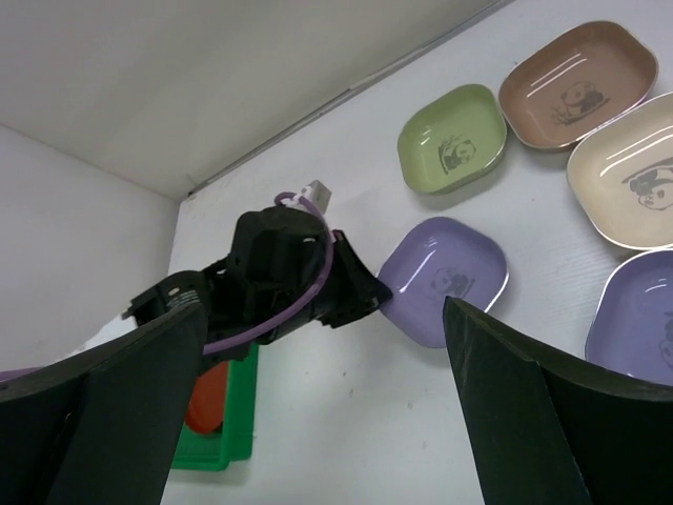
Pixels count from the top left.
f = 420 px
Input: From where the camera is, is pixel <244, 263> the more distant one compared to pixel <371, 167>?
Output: No
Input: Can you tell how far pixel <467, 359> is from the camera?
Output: 12.3 cm
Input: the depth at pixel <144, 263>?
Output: 100.2 cm
